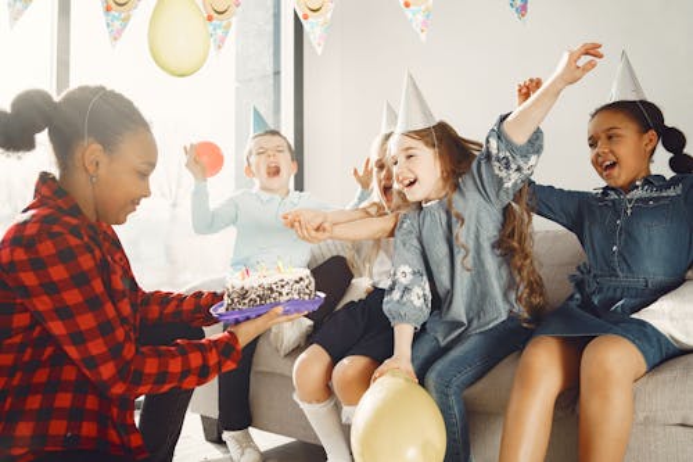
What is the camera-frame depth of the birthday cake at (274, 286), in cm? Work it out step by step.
Opposite edges: (224, 293), (314, 280)
True span across the line of sight ≈ 21.8 cm
Apparent span = √((314 − 224)² + (293 − 280)²) = 91 px
Focal length ≈ 620 px
Depth = focal length × true span ÷ apparent span = 620 × 21.8 ÷ 91 = 148.5 cm
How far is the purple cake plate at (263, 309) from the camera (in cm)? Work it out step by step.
Opposite edges: (212, 314), (323, 303)
True span across the line of sight ≈ 24.6 cm
Apparent span = √((323 − 212)² + (314 − 303)²) = 112 px
Depth = focal length × true span ÷ apparent span = 620 × 24.6 ÷ 112 = 136.2 cm
